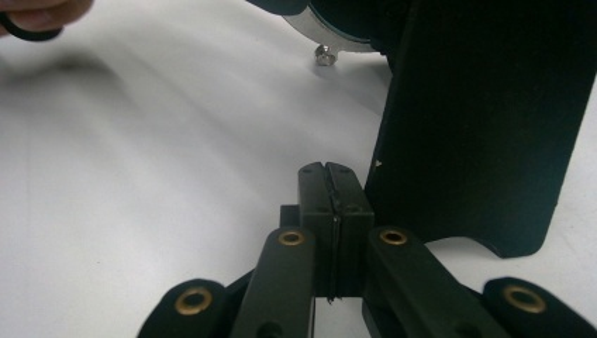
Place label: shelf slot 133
Is the surface at (242,242) more in the foreground than the surface at (259,290)? No
Let me know the depth of the spot located at (323,55). Reply in plain English. From the viewpoint of this photo, the spot located at (323,55) is 17.2 cm away.
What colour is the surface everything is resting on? The surface is white or pale grey.
I'm trying to figure out if the surface at (90,93) or the surface at (562,59) is closer to the camera. Which? Reply in plain English. Out of the surface at (90,93) and the surface at (562,59), closest to the camera is the surface at (562,59).
How far into the scene is the surface at (127,204), counting from the camera? Reply in plain English. From the viewpoint of this photo, the surface at (127,204) is 12.6 cm away.
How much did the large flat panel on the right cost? I can't tell its price from a photo.
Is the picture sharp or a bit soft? It's a bit soft and grainy, especially toward the background.
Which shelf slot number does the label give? Slot 133
